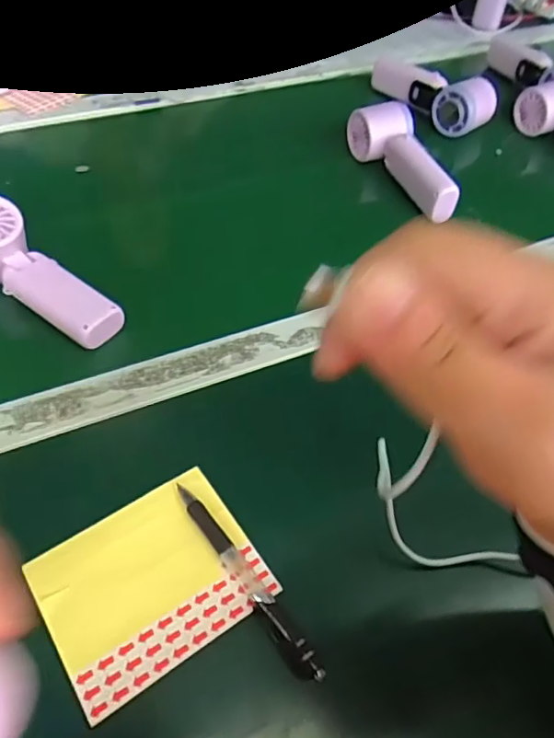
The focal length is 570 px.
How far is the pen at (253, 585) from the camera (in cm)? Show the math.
Edges: (189, 491), (314, 681)
Physical size across the view ≈ 13.6 cm
Size in the image = √((314 − 189)² + (681 − 491)²) = 227 px
Depth = focal length × physical size / size in the image = 570 × 13.6 / 227 = 34.1 cm
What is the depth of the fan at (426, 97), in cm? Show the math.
Edges: (370, 84), (497, 108)
Physical size across the view ≈ 16.3 cm
Size in the image = √((497 − 370)² + (108 − 84)²) = 129 px
Depth = focal length × physical size / size in the image = 570 × 16.3 / 129 = 72.0 cm
